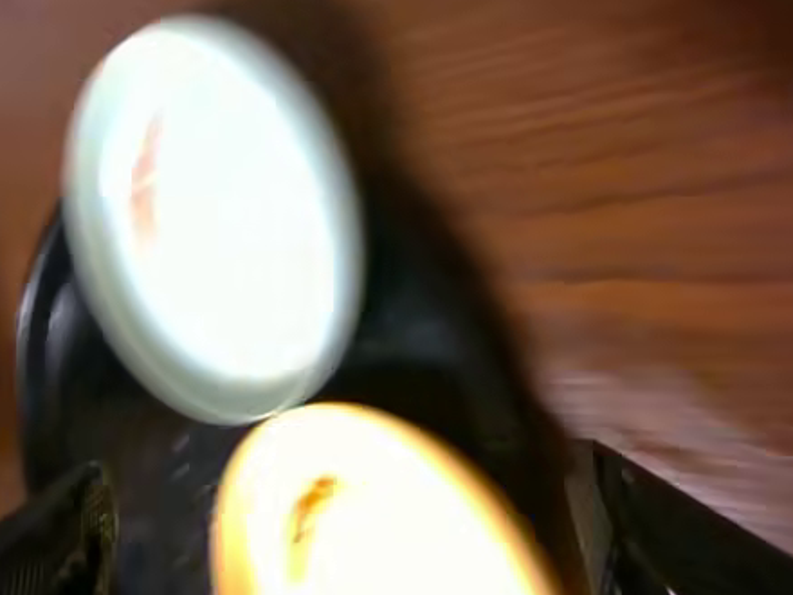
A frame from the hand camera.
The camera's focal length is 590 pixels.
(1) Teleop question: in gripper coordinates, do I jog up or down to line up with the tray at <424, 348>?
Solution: down
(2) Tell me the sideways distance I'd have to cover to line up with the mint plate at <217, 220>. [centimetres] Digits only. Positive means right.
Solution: -5.5
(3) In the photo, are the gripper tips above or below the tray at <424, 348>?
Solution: below
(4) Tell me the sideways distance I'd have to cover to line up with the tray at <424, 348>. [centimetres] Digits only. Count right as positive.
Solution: 3.9
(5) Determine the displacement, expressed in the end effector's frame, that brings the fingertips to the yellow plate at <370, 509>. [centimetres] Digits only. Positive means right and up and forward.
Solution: [1.8, -12.5, 12.3]
